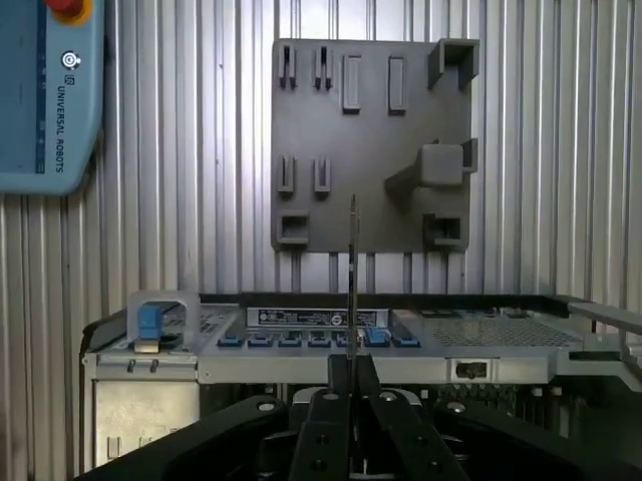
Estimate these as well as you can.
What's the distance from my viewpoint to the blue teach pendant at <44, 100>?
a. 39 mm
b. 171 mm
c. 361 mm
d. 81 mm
c
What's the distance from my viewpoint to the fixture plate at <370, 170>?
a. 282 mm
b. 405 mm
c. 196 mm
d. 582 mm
b
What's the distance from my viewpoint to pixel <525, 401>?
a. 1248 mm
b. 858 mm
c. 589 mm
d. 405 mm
d
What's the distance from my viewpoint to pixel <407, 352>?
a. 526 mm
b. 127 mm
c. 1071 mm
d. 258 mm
d
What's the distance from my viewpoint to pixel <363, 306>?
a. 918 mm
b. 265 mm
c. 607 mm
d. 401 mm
d
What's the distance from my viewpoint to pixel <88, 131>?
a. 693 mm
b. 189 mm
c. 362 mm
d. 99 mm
c
